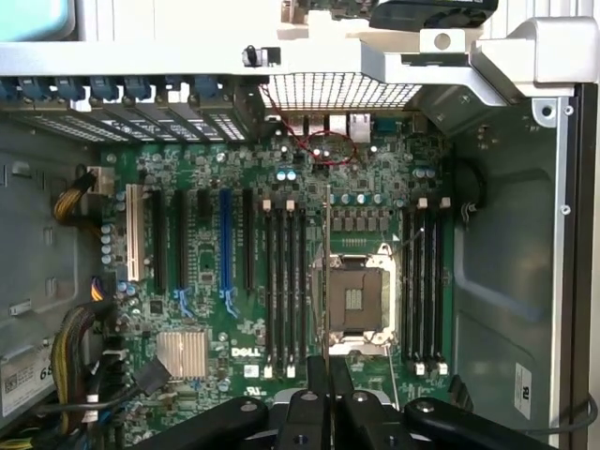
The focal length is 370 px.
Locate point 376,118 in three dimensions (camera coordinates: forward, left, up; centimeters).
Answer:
(32.1, -6.7, 9.6)

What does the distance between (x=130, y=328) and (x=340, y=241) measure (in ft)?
0.696

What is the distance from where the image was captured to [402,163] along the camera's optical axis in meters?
0.337

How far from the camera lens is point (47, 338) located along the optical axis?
27.9 centimetres

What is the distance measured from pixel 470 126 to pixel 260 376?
27.5 cm

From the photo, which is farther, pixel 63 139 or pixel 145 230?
pixel 145 230

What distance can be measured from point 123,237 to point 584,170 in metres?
0.346

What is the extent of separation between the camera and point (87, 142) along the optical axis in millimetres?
327

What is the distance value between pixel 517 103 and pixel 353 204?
0.538 feet

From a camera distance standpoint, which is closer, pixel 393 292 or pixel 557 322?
pixel 557 322

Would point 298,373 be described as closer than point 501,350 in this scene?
No

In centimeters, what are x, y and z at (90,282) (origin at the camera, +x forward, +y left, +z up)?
(33.1, 18.9, -4.8)

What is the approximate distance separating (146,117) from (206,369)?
0.744 feet

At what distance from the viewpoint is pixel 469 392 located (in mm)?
308

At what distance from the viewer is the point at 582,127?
0.603 feet

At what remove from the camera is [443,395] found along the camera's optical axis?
0.344 meters

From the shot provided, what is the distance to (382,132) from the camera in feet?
1.098

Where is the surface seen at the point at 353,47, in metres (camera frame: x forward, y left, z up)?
(0.183, -0.027, 0.091)

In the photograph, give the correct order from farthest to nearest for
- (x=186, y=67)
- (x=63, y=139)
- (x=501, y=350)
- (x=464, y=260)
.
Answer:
(x=464, y=260), (x=63, y=139), (x=501, y=350), (x=186, y=67)

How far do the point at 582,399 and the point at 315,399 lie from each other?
16.7 centimetres

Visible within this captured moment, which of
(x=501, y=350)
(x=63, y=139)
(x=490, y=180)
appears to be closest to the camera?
(x=501, y=350)

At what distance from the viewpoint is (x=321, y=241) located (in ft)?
1.116

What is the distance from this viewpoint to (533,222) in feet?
0.702
